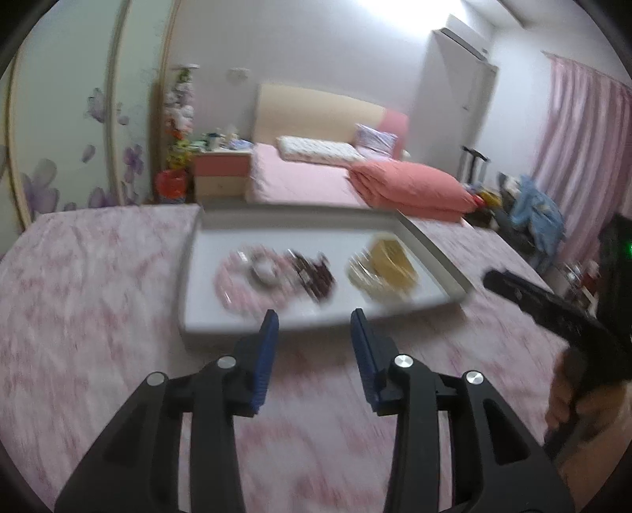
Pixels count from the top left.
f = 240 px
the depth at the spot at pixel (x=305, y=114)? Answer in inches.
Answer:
72.5
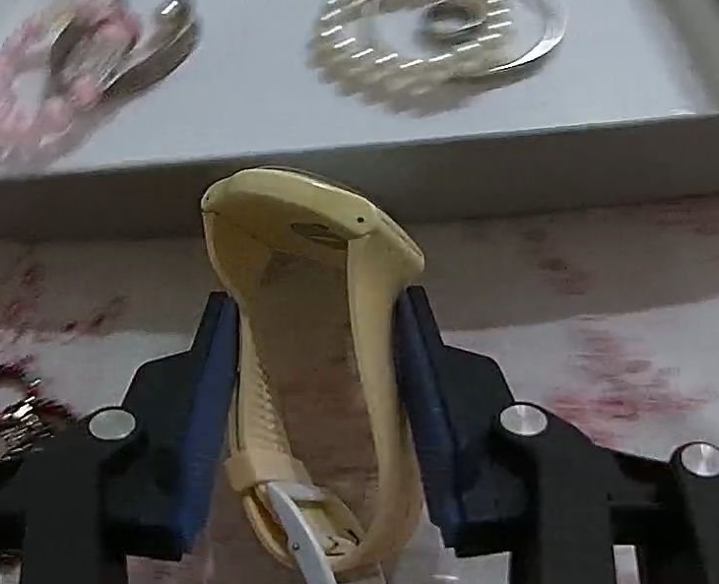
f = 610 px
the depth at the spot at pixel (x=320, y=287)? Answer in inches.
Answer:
5.5
